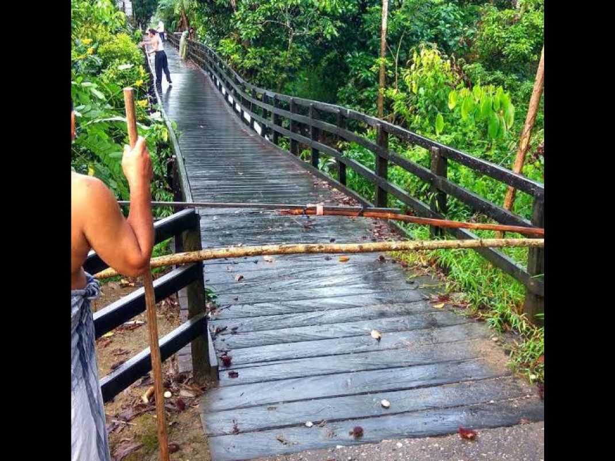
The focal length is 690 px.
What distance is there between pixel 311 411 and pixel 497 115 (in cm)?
390

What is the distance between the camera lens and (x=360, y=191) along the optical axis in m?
9.89

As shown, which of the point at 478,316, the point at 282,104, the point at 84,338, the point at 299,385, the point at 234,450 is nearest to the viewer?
the point at 84,338

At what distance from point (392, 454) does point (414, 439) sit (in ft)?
0.59

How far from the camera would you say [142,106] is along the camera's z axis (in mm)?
10627

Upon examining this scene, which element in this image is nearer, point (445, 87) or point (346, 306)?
point (346, 306)

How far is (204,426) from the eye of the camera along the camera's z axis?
362 centimetres

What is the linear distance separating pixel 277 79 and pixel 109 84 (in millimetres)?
7883

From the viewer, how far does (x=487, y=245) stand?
372 cm

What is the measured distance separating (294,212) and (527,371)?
1689 mm

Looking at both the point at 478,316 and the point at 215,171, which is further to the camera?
the point at 215,171

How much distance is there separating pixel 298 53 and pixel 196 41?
15408 millimetres

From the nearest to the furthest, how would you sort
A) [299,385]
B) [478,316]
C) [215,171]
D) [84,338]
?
[84,338] → [299,385] → [478,316] → [215,171]

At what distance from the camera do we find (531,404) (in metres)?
3.78

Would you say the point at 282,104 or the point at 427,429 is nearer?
the point at 427,429

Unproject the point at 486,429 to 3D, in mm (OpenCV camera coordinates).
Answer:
(916, 1017, 3527)

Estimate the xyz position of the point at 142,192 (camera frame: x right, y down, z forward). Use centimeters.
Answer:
(-49, -11, 203)

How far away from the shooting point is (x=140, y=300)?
347 cm

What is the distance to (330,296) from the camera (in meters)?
5.49

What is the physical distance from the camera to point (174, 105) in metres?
20.4

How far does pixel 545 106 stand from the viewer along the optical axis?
5.69 ft

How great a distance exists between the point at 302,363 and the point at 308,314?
817mm

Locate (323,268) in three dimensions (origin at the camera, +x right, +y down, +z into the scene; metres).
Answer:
(0.14, 0.34, 6.22)
